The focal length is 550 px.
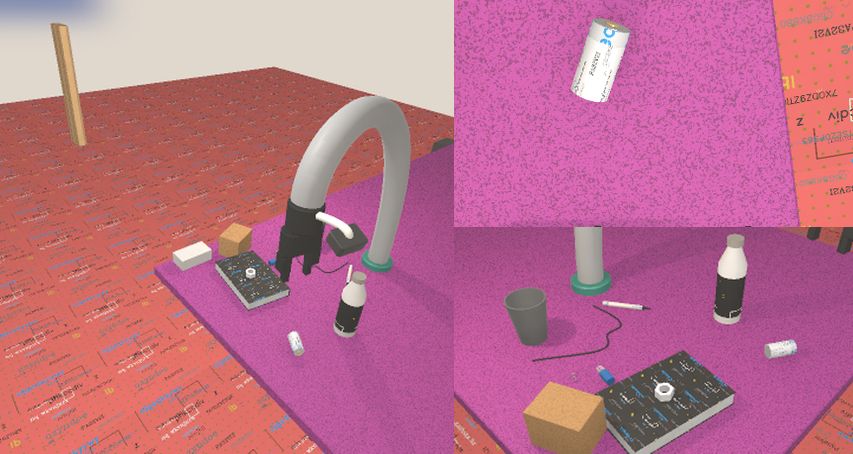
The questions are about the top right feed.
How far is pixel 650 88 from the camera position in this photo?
0.383m

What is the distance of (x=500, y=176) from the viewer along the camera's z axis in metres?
0.405

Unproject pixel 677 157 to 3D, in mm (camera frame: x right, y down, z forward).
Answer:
(17, 32, 402)

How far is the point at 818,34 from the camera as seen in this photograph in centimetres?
106.3

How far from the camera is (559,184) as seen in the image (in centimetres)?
40.8

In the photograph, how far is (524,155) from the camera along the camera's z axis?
15.72 inches

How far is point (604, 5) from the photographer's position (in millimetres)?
362

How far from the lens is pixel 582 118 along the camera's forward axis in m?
0.390

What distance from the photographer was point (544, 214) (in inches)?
16.42

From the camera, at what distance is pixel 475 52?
0.371 meters
